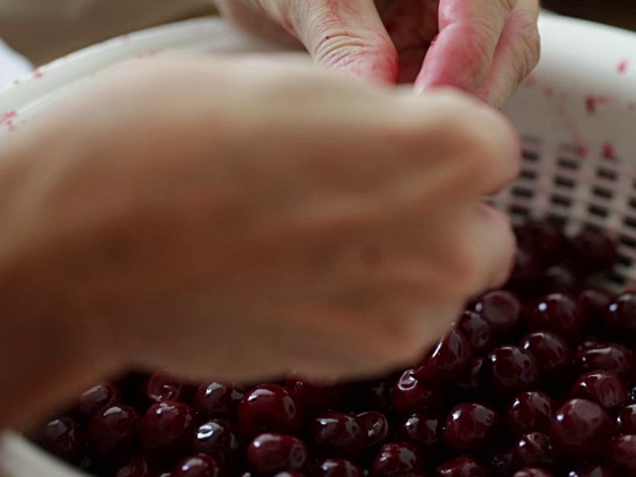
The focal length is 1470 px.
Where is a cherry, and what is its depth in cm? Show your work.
Location: (270, 411)
Opposite edges: (239, 408), (302, 414)
Apparent size = √((302 − 239)² + (414 − 408)²) = 63 px
Physical size ≈ 1.9 cm
Depth = focal length × physical size ÷ apparent size = 1470 × 1.9 ÷ 63 = 44.3 cm
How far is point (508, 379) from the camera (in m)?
0.453
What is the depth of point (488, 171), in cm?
32.0
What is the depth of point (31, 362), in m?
0.319
